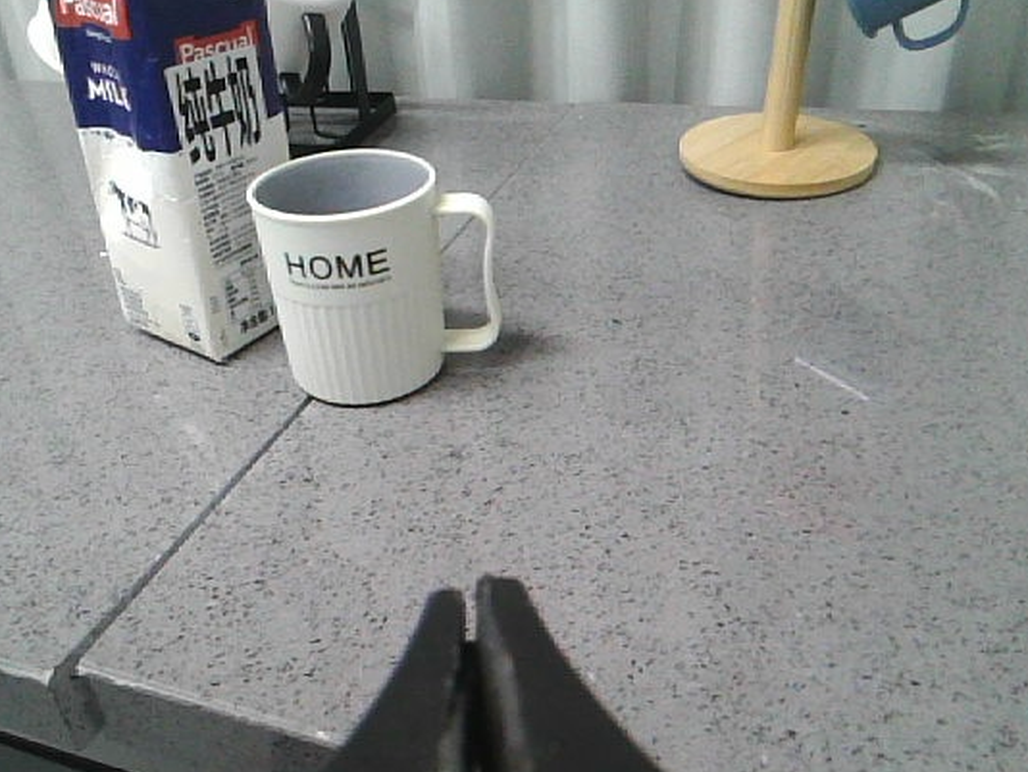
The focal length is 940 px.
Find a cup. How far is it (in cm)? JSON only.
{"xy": [345, 220], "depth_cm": 37.2}
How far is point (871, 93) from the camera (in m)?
0.723
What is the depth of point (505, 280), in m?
0.533
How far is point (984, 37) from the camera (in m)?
0.678
